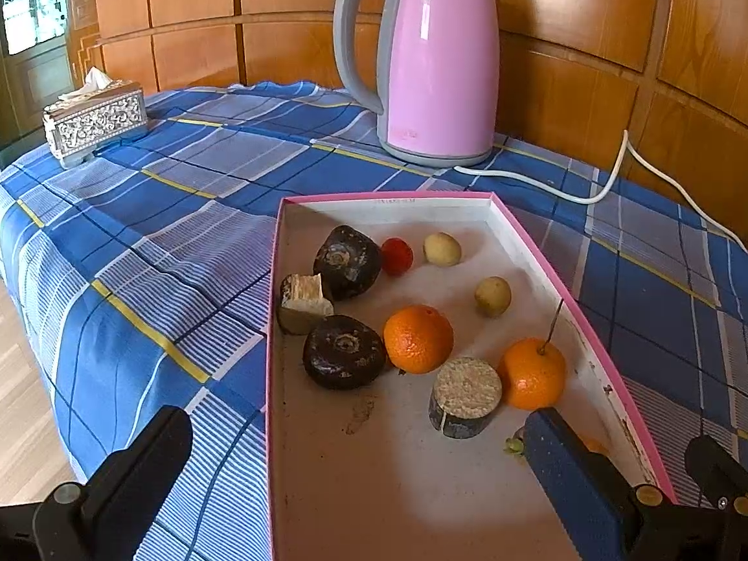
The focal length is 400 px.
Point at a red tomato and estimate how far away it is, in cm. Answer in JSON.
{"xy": [397, 255], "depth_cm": 27.9}
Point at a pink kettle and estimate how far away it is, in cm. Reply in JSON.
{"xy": [434, 60], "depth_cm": 36.0}
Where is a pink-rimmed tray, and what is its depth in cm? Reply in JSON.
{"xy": [425, 545], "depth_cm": 15.2}
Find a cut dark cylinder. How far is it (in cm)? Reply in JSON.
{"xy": [465, 396], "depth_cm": 18.4}
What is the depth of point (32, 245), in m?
0.335
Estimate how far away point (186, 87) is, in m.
0.867
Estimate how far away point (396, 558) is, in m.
0.148
